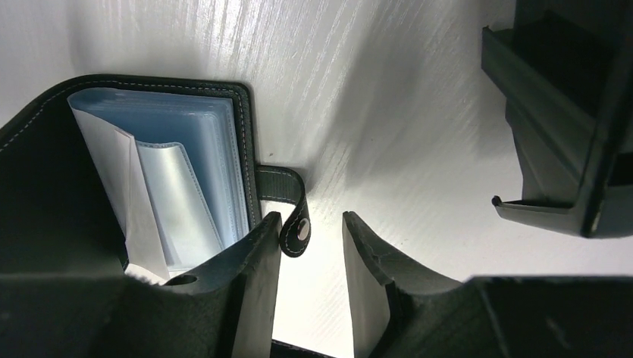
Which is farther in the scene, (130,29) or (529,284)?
(130,29)

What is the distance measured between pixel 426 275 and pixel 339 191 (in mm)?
90

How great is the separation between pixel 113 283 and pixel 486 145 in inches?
5.65

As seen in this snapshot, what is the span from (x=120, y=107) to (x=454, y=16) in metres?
0.131

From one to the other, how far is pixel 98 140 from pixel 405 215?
0.146 meters

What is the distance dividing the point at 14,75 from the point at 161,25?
0.263 ft

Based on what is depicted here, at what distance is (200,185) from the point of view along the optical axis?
0.491 feet

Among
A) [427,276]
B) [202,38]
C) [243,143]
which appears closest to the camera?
[427,276]

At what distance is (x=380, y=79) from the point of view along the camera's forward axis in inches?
5.05

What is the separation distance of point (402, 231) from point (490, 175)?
5.2 centimetres

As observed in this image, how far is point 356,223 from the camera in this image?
0.402 ft

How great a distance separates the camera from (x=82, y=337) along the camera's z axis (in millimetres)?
30

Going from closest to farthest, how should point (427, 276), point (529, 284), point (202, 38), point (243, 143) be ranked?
point (529, 284), point (427, 276), point (202, 38), point (243, 143)

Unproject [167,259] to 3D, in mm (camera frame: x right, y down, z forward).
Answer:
(-78, 42, 169)

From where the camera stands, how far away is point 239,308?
6.6 centimetres

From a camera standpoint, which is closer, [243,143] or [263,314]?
[263,314]

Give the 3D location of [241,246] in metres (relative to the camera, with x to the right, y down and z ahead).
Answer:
(-0.023, 0.021, 0.100)

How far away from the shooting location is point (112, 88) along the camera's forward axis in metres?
0.138

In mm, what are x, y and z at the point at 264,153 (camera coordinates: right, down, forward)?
(-25, -12, 156)

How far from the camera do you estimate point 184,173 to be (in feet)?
0.474

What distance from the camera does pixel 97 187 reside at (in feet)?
0.486

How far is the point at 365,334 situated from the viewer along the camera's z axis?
83 millimetres
